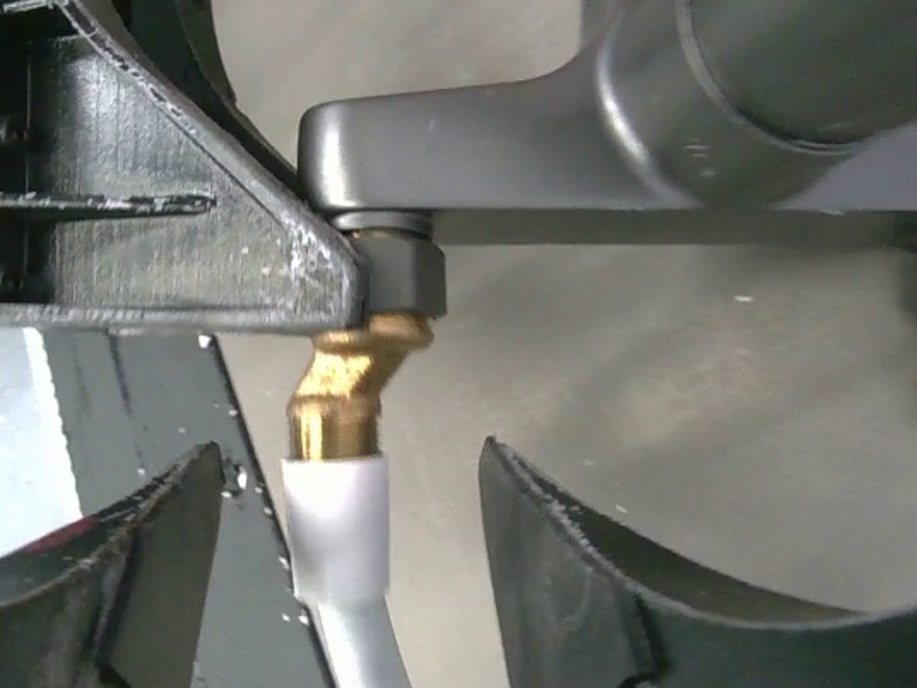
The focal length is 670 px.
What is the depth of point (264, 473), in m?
0.29
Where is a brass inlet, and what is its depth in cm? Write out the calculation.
Pixel: (332, 413)
Opposite edges: (316, 460), (384, 314)
Size in pixels = √((384 − 316)² + (460 − 314)²) = 161 px
Real size ≈ 3.1 cm
Depth = focal length × real size / size in pixels = 670 × 3.1 / 161 = 12.9 cm
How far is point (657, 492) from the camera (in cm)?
20.3
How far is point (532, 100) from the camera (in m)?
0.13
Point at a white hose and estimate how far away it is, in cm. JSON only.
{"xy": [337, 498], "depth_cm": 13.0}
